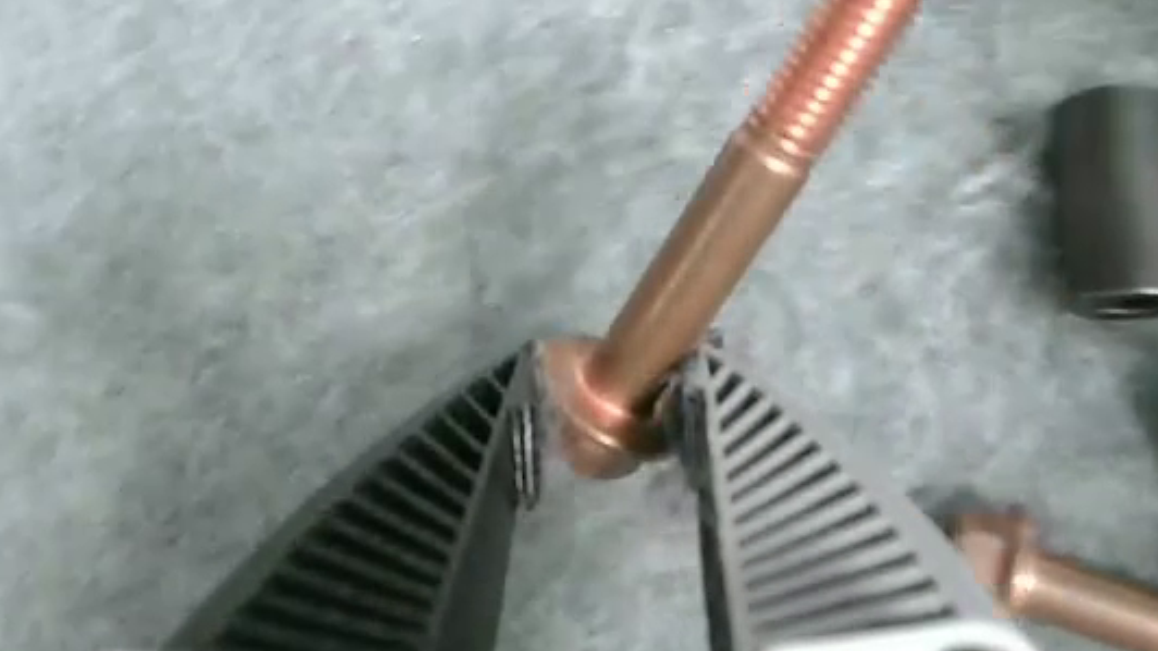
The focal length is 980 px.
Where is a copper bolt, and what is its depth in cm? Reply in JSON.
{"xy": [786, 127], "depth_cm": 11.4}
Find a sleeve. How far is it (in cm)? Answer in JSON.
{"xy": [1117, 205], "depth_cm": 14.6}
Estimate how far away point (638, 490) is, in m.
0.16
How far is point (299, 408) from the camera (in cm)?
18.0
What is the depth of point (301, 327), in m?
0.19
